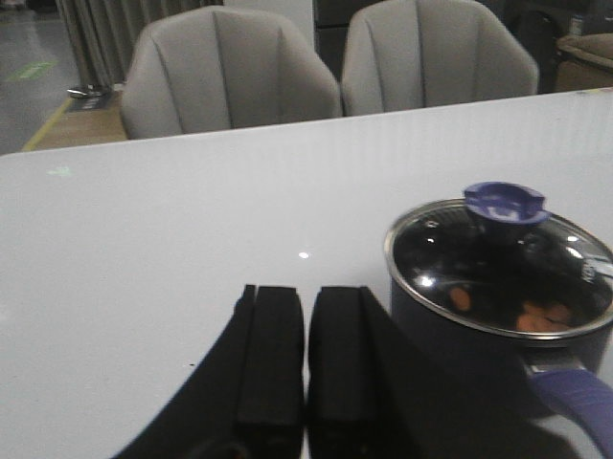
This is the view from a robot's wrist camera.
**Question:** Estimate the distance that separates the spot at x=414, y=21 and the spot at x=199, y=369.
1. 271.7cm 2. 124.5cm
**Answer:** 2.

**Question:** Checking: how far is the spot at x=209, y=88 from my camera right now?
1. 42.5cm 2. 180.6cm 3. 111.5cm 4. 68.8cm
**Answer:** 3.

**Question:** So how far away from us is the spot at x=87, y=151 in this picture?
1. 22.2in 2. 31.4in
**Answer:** 2.

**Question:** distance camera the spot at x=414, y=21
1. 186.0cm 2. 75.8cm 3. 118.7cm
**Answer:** 3.

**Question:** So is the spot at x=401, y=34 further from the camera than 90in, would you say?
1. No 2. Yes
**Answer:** 1.

